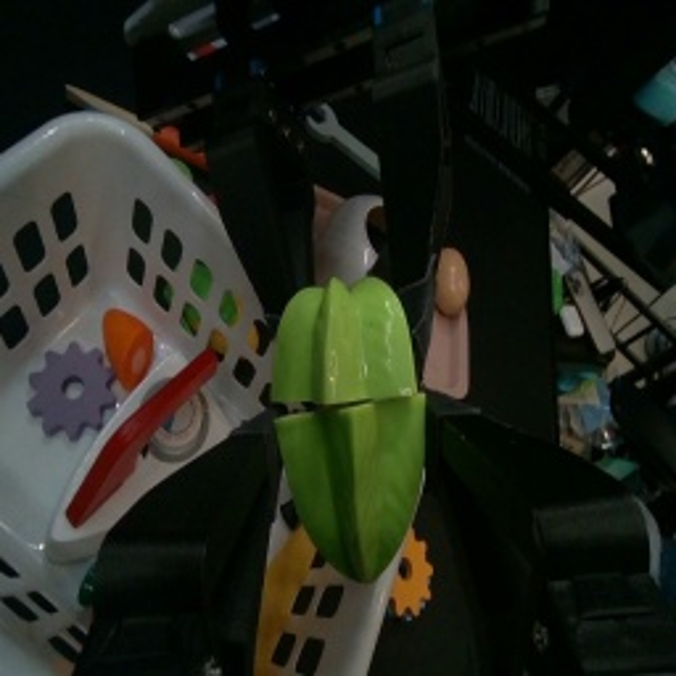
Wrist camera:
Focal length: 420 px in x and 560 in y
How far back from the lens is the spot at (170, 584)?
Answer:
6.9 centimeters
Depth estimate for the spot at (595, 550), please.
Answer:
7.1 centimeters
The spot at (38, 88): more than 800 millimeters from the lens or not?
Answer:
No
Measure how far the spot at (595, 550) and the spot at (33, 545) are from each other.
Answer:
30.8 centimeters
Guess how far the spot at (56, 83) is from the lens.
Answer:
37.1 centimeters
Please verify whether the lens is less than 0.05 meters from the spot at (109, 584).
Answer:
No
